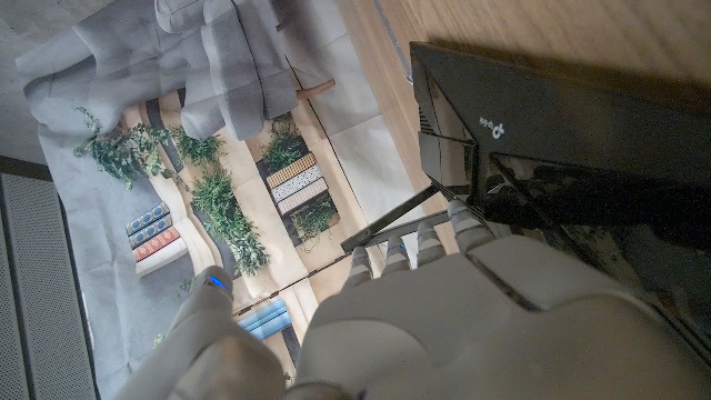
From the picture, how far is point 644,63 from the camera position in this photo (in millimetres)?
85

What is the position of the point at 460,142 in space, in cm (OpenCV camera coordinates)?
(7.5, -4.1, 16.8)

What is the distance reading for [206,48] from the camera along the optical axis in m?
0.703

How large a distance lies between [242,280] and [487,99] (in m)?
0.634

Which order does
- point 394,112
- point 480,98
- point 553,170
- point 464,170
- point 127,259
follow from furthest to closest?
point 127,259
point 394,112
point 464,170
point 480,98
point 553,170

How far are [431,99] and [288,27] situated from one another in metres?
0.658

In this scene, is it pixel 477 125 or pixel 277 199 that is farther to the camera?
pixel 277 199

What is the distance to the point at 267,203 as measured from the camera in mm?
593

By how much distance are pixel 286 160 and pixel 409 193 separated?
0.984 feet

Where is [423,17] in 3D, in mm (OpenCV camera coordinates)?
(65, -156, 221)

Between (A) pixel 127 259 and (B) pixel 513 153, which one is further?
(A) pixel 127 259

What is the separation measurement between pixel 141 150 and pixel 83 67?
0.393 m

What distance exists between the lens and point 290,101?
2.047ft

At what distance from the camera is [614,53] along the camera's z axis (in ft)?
0.302

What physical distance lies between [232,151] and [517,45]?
60.4 cm

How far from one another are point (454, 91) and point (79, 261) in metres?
0.947

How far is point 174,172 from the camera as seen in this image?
61.5 cm

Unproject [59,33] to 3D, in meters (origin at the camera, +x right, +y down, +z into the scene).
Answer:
(-0.926, -0.508, 0.789)

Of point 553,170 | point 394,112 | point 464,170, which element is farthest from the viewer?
point 394,112

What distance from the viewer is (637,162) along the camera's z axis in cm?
7.6

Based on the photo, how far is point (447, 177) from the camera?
211 mm

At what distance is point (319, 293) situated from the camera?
0.586 m
